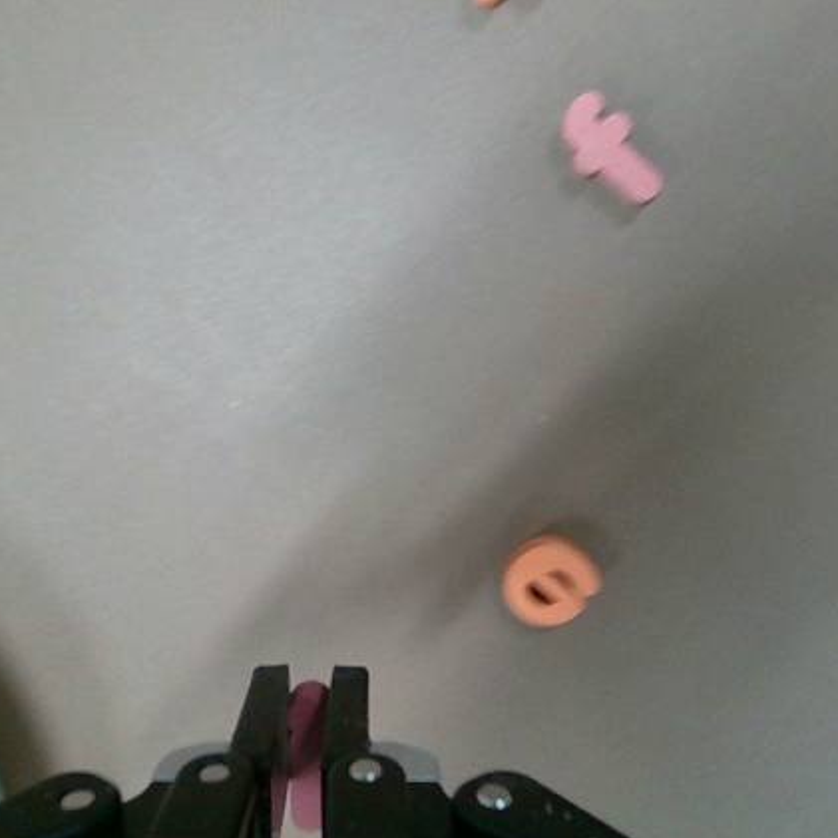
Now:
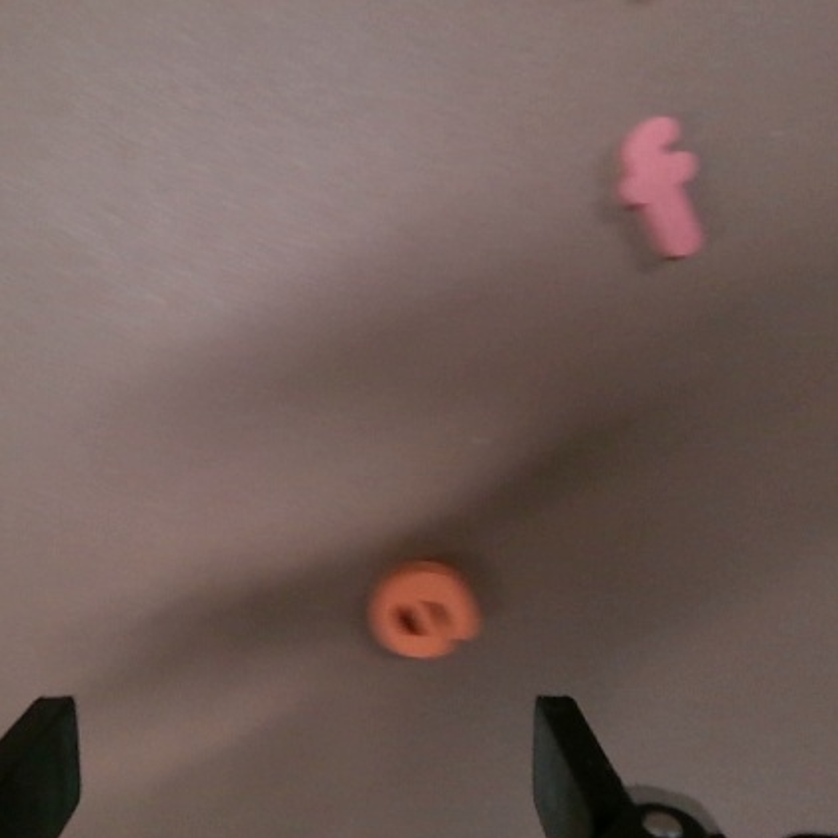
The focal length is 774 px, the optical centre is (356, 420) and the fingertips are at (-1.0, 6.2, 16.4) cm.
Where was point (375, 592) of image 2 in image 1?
[503, 579]
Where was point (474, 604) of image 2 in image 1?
[590, 562]
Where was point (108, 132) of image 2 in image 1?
[154, 289]
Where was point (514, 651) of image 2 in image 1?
[644, 593]
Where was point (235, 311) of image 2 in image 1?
[299, 389]
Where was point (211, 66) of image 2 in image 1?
[211, 207]
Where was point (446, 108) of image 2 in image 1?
[405, 161]
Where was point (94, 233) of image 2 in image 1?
[171, 371]
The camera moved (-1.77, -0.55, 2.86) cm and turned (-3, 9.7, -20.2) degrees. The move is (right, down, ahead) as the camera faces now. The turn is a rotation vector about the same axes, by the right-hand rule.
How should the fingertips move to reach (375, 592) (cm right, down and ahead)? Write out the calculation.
In image 1: (503, 579)
Lens distortion: small
Without the rotation = (503, 579) rotated by (3, -9.7, 20.2) degrees = (317, 554)
Parallax in x = 317 - 375 = -58 px
Pixels from centre = 317 - 356 = -39 px
Depth = (focal length * move right - pixels from centre * move ahead) / parallax = (774 * (-1.77) - (-39) * 2.86) / (-58) = (-1369.98 - (-111.54)) / (-58) = -1258.44 / (-58) = 21.7 cm
Right of the camera = (x - centre x) * depth / focal length = (375 - 356) * 21.7 / 774 = 0.5 cm
Down from the camera = (y - centre y) * depth / focal length = (592 - 420) * 21.7 / 774 = 4.8 cm
Offset = (right, down, depth) - fingertips = (0.5, 4.8, 21.7) - (-1.0, 6.2, 16.4) = (1.5, -1.4, 5.3) cm
Between the fingers? no
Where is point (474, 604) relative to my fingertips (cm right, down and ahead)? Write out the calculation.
In image 1: (590, 562)
Lens distortion: small
Without the rotation = (590, 562) rotated by (3, -9.7, 20.2) degrees = (401, 564)
Parallax in x = 401 - 474 = -73 px
Pixels from centre = 401 - 356 = 45 px
Depth = (focal length * move right - pixels from centre * move ahead) / parallax = (774 * (-1.77) - 45 * 2.86) / (-73) = (-1369.98 - 128.7) / (-73) = -1498.68 / (-73) = 20.5 cm
Right of the camera = (x - centre x) * depth / focal length = (474 - 356) * 20.5 / 774 = 3.1 cm
Down from the camera = (y - centre y) * depth / focal length = (604 - 420) * 20.5 / 774 = 4.9 cm
Offset = (right, down, depth) - fingertips = (3.1, 4.9, 20.5) - (-1.0, 6.2, 16.4) = (4.1, -1.3, 4.1) cm
Between the fingers? no
